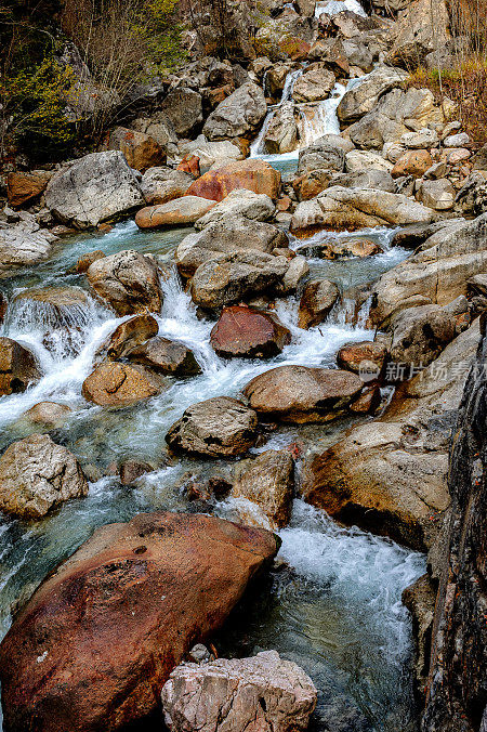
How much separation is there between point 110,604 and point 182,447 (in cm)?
259

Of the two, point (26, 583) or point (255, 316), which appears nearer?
point (26, 583)

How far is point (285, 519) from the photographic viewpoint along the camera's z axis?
179 inches

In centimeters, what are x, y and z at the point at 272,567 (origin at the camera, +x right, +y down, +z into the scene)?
(26, 181, 407)

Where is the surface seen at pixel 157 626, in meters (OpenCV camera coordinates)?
(-0.57, 1.72, 2.98)

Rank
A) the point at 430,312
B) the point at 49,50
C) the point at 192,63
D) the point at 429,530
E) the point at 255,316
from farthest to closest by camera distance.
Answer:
the point at 192,63 > the point at 49,50 > the point at 255,316 > the point at 430,312 > the point at 429,530

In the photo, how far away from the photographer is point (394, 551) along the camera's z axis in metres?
4.09

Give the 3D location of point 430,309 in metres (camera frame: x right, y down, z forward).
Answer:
(2.61, -0.79, 6.39)

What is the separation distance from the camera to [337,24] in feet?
75.6

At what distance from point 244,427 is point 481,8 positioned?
43.5ft

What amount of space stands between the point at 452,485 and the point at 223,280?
6114mm

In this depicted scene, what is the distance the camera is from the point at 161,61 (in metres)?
19.3

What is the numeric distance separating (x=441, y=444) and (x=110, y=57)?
58.2 feet

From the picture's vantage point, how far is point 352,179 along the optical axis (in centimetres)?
1173

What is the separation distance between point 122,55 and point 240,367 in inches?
586

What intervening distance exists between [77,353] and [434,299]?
6.02m

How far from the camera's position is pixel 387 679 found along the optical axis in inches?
124

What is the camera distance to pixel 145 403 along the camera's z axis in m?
6.76

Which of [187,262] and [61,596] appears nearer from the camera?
[61,596]

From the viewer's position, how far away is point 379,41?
20.8 metres

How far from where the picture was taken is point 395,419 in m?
5.19

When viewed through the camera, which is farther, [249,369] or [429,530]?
[249,369]

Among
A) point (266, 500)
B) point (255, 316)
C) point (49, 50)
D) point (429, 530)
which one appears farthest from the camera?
point (49, 50)
